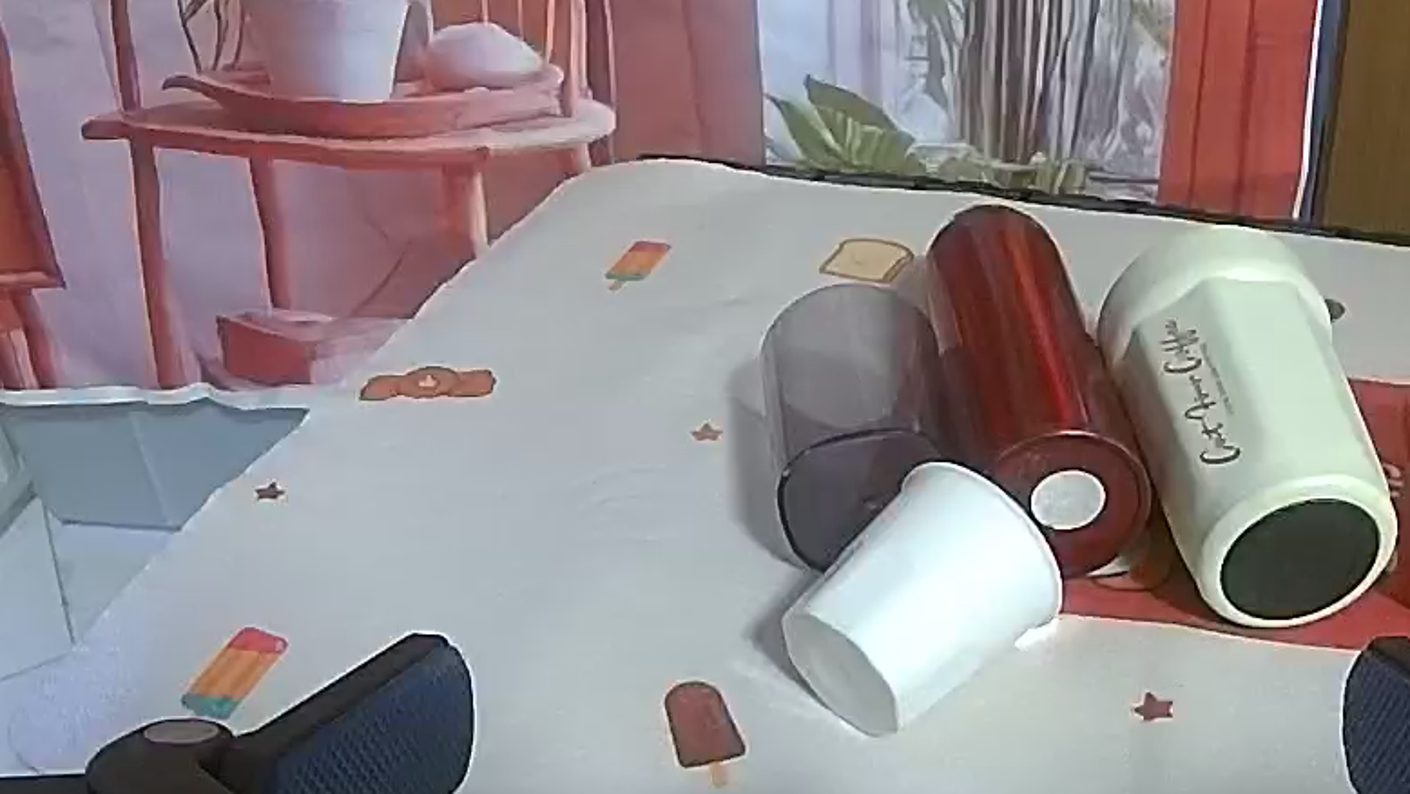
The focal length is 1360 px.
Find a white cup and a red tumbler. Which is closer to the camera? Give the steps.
White cup: pixel (941, 584), depth: about 39.4 cm
Red tumbler: pixel (1032, 396), depth: about 47.5 cm
Depths: 39.4 < 47.5
Closer: white cup
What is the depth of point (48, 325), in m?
1.06
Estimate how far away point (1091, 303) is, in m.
0.64
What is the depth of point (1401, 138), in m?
0.85
